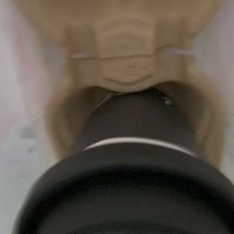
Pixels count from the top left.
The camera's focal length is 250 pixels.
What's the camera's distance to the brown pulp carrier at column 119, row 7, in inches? 5.1
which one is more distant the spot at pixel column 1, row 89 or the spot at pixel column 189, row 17 spot at pixel column 1, row 89
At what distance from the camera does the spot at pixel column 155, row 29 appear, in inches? 5.0
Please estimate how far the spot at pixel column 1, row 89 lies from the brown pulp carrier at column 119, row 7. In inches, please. 4.3
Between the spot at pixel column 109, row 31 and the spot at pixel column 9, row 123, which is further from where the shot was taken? spot at pixel column 9, row 123
